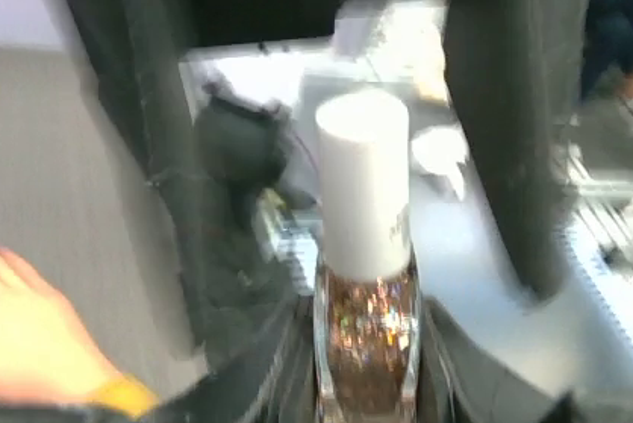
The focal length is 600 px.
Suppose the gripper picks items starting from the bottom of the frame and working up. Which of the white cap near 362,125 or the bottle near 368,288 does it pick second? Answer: the white cap
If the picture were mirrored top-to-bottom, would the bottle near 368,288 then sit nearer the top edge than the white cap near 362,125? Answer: yes
